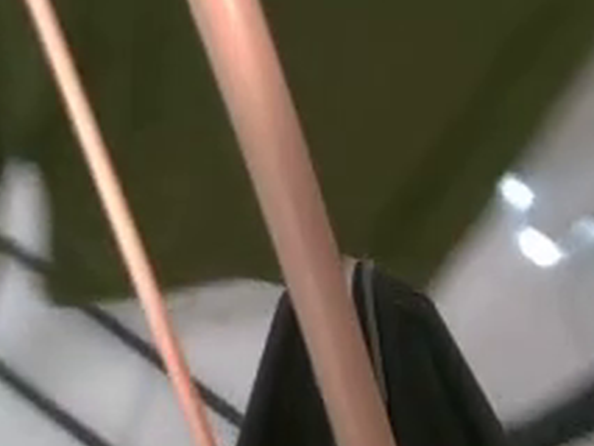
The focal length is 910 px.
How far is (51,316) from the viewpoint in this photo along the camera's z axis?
1.22 m

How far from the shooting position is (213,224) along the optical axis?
70.8 cm

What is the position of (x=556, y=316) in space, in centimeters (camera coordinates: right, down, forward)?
(41.4, 15.1, 146.0)

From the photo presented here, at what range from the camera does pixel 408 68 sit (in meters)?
0.61

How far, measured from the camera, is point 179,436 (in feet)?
3.92

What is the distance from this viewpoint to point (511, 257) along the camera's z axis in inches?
58.86

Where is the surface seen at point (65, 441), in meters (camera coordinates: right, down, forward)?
(-0.304, 0.285, 1.149)

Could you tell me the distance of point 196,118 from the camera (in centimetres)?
59.1

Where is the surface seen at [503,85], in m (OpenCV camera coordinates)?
(0.143, -0.096, 0.654)

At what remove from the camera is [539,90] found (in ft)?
2.20

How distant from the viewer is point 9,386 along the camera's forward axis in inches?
45.85

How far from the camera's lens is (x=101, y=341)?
1.23 m
